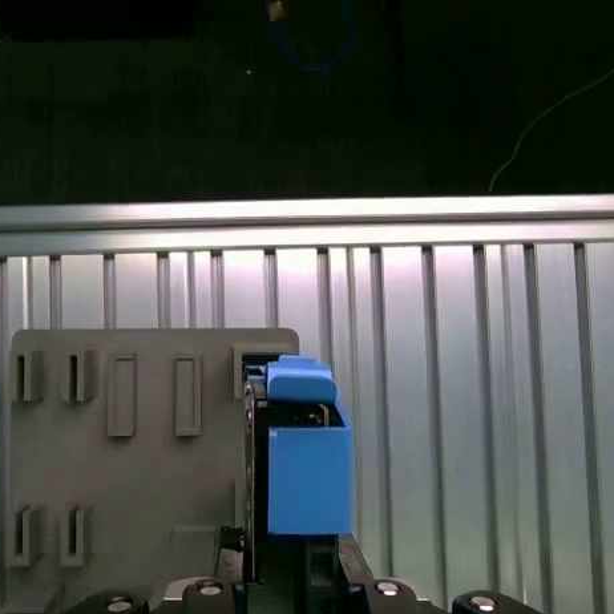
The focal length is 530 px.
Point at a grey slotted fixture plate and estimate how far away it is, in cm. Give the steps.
Location: (128, 432)
Edges: (150, 330), (150, 596)
Span in the image = 596 - 330 = 266 px
Physical span ≈ 18.6 cm
Depth = focal length × physical span / span in the image = 530 × 18.6 / 266 = 37.1 cm
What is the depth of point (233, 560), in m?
0.13
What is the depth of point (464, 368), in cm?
39.4
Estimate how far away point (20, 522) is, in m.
0.35
